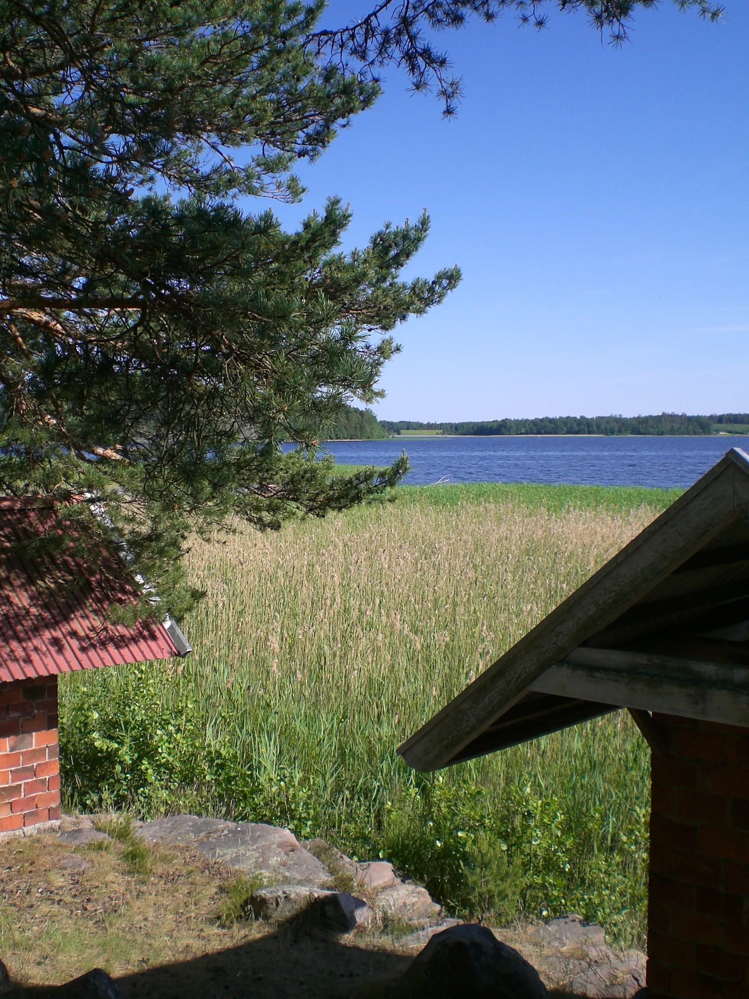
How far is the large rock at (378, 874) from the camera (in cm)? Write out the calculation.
Edge pixels: (356, 878), (399, 878)
Physical size ≈ 30.8 cm
Apparent size = 399 − 356 = 43 px
Focal length ≈ 820 px
Depth = focal length × physical size ÷ apparent size = 820 × 30.8 ÷ 43 = 587.3 cm
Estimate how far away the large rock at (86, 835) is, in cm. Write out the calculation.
Edge pixels: (57, 840), (106, 833)
Physical size ≈ 37.6 cm
Apparent size = √((106 − 57)² + (840 − 833)²) = 49 px
Depth = focal length × physical size ÷ apparent size = 820 × 37.6 ÷ 49 = 629.2 cm
